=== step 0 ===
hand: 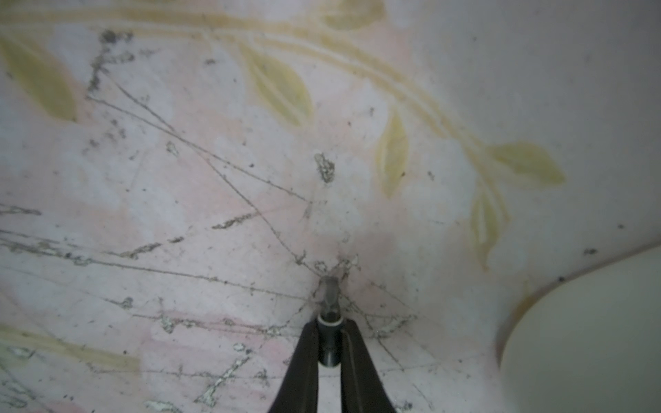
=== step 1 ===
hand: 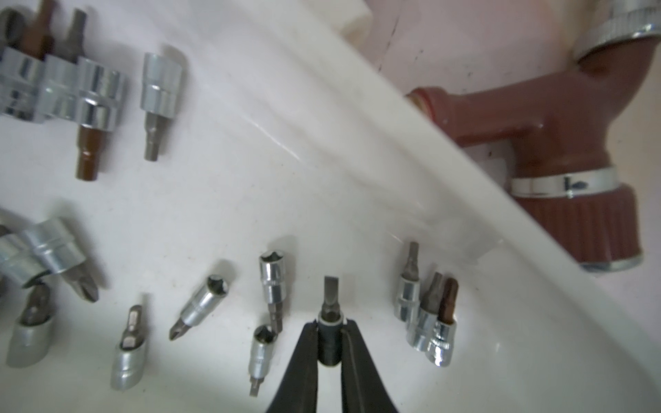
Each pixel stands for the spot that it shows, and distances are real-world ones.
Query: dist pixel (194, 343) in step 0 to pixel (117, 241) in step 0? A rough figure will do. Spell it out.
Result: two inches
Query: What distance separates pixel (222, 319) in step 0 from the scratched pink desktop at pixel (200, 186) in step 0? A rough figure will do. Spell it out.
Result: two inches
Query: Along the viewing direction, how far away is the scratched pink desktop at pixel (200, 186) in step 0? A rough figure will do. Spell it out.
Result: three inches
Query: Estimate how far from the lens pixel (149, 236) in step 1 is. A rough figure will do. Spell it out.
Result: four inches
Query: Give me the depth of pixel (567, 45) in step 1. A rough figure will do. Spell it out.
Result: four inches
